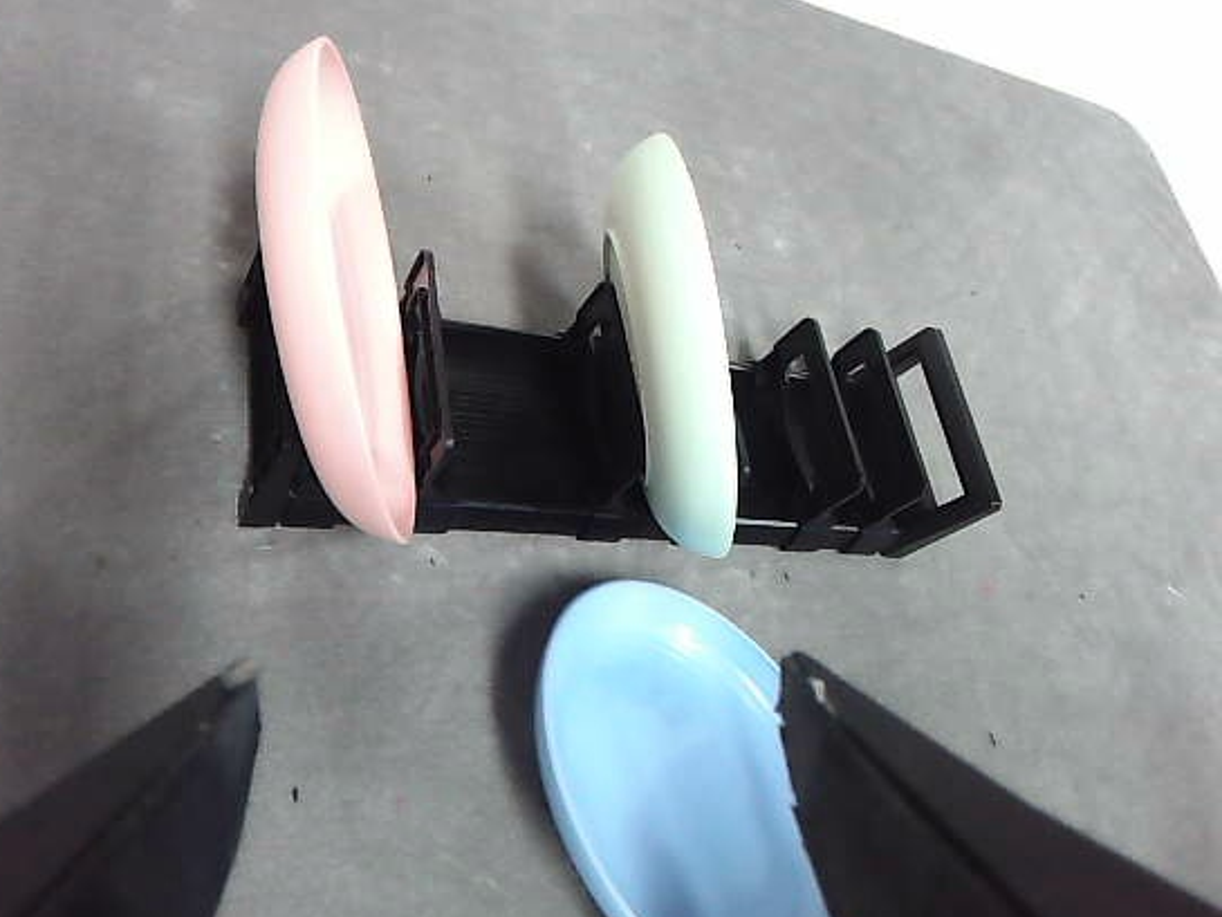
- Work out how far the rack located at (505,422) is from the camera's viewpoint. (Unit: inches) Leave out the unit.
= 20.9
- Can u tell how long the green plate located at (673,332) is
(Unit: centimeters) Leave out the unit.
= 18.0
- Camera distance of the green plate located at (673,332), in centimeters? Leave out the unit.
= 38.9
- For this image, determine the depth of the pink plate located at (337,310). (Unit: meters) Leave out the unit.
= 0.323
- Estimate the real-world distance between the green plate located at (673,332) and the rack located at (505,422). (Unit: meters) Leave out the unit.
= 0.159
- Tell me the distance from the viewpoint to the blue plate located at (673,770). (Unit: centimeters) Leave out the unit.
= 48.7
